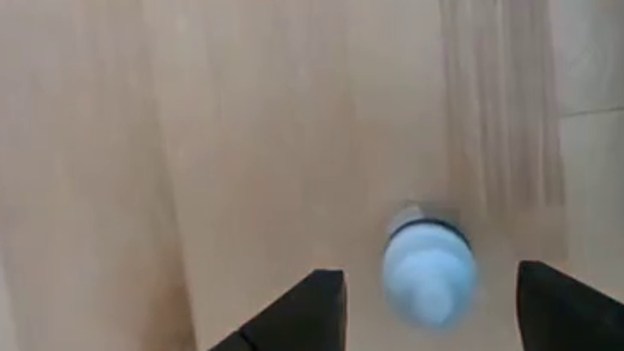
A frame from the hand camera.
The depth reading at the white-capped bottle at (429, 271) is 11 cm.
